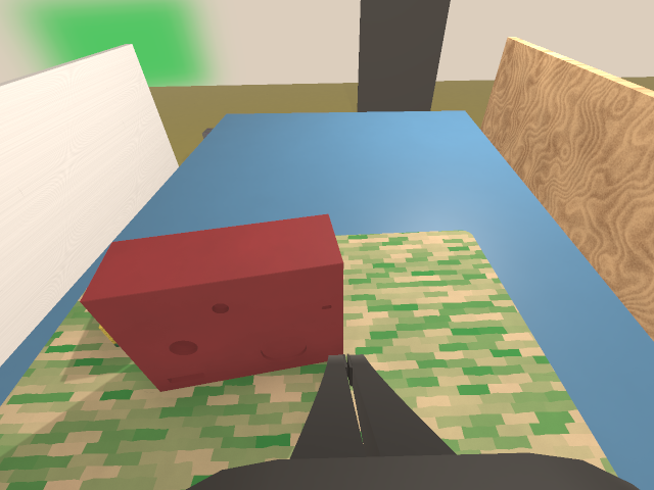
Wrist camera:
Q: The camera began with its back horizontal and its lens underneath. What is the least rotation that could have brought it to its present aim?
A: about 49 deg
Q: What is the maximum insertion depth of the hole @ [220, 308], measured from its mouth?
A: about 0.5 cm
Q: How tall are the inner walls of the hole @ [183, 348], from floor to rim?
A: about 1.0 cm
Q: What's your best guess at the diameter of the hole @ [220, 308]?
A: about 1.3 cm
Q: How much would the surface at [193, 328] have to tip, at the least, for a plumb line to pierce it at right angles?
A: about 90 deg
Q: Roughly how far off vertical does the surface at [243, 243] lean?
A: about 90 deg
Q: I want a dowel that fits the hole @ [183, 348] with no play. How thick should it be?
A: about 2.4 cm
